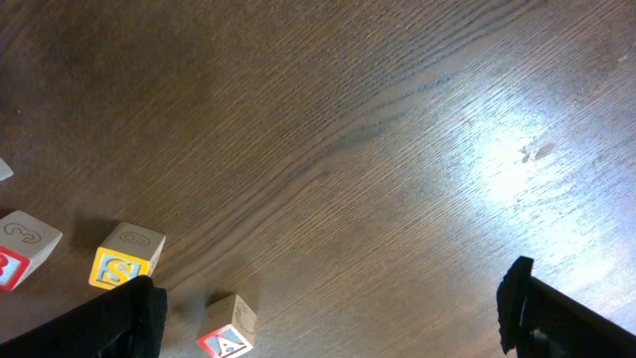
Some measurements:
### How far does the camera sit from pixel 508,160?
9.0 in

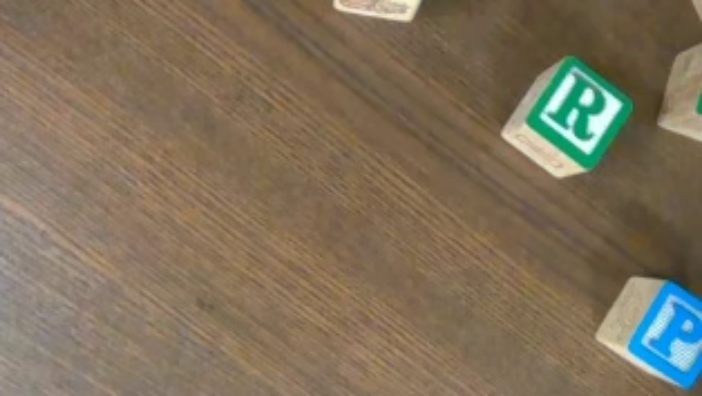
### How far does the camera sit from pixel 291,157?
10.9 in

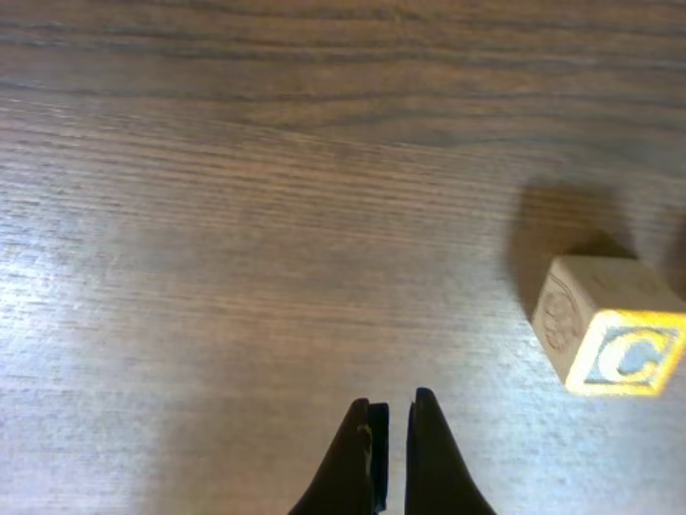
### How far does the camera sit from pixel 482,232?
5.5 in

